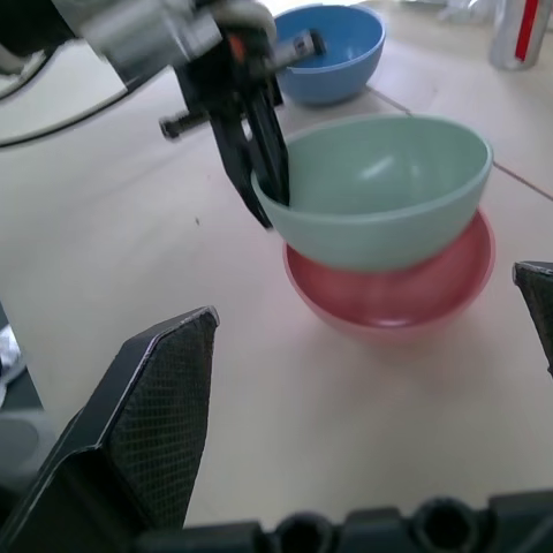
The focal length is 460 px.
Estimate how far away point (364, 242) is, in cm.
22.0
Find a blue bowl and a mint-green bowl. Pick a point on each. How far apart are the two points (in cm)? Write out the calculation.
Blue bowl: at (330, 77), depth: about 42.7 cm
Mint-green bowl: at (386, 187), depth: about 30.0 cm
Offset in the image plane: about 13.3 cm
Depth offset = 42.7 - 30.0 = 12.7 cm
Distance = sqrt(offset in the image plane^2 + depth offset^2) = sqrt(13.3^2 + 12.7^2) = 18.4 cm
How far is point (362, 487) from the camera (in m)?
0.24
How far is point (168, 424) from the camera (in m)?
0.07
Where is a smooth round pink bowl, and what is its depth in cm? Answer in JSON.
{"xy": [396, 305], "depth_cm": 29.0}
